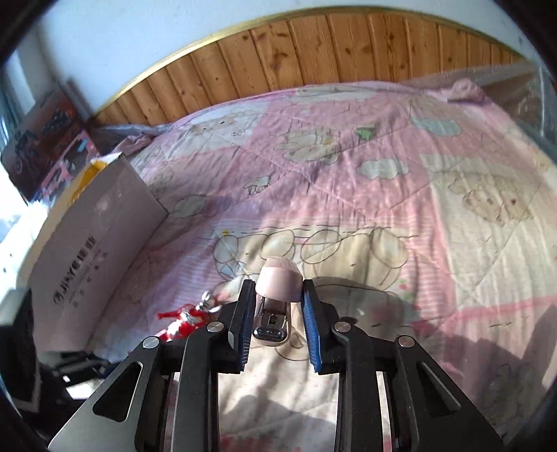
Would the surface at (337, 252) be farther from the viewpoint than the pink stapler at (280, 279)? Yep.
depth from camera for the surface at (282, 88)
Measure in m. About 0.471 m.
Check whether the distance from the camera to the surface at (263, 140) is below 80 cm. Yep.
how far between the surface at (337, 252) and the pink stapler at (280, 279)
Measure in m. About 0.091 m.
